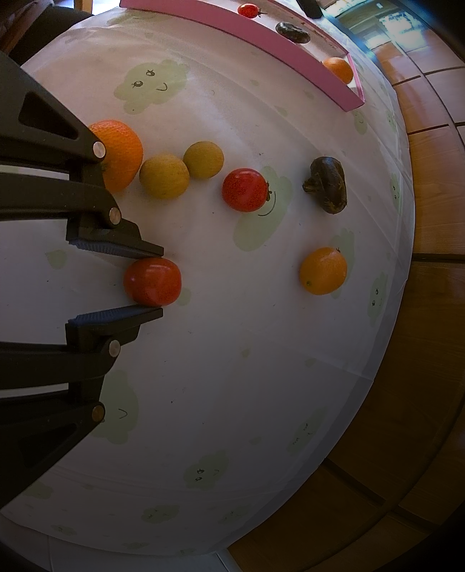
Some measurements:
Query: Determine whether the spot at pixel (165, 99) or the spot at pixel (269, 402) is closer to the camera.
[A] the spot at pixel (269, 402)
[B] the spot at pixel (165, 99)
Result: B
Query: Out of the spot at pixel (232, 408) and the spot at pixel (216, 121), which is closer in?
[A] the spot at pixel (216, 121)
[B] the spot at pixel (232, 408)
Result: A
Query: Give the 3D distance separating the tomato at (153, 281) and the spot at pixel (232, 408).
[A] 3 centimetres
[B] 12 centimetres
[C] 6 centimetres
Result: B
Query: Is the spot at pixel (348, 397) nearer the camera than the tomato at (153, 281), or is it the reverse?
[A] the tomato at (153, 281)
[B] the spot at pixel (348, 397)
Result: A
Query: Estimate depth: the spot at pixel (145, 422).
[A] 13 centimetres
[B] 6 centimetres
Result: A
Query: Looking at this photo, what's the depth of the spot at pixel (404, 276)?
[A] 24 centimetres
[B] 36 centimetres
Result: A
